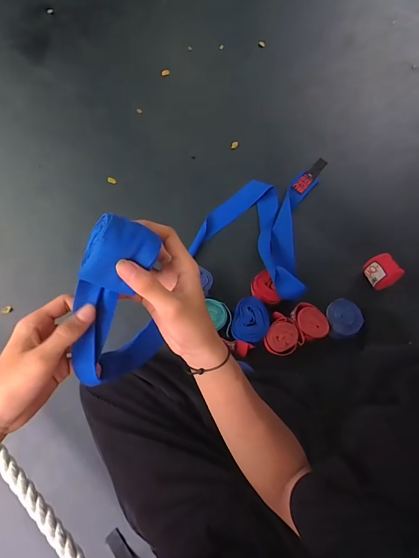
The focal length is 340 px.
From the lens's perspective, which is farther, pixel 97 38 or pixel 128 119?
pixel 97 38

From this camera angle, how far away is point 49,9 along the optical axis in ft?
3.519

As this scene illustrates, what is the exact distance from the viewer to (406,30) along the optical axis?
0.972 meters

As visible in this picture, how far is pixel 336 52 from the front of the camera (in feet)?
3.353

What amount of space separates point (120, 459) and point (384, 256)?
63.5 centimetres

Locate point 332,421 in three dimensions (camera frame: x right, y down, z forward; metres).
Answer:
(0.222, 0.256, 0.604)

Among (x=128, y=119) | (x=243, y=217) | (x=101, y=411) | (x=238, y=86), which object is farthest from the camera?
(x=238, y=86)

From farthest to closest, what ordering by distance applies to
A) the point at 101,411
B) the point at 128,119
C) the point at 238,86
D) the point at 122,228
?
the point at 238,86 > the point at 128,119 > the point at 101,411 > the point at 122,228

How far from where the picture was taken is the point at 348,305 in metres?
0.661

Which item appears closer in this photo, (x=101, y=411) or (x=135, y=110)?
(x=101, y=411)

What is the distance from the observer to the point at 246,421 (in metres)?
0.377

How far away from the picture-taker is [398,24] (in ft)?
3.274

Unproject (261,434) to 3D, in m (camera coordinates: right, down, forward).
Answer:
(0.060, 0.177, 0.384)

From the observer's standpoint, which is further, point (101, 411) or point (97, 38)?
point (97, 38)

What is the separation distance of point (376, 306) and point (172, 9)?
3.520 feet

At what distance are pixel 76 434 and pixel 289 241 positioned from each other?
60.4 centimetres

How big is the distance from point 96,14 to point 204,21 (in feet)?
1.135

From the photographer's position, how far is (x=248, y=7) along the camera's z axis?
1.045m

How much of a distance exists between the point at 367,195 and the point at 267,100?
1.358 feet

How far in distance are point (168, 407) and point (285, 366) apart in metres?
0.241

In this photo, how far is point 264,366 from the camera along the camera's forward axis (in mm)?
666

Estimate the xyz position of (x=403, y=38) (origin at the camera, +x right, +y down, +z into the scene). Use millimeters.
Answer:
(566, -702, 979)

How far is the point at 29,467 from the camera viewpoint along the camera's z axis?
621 millimetres
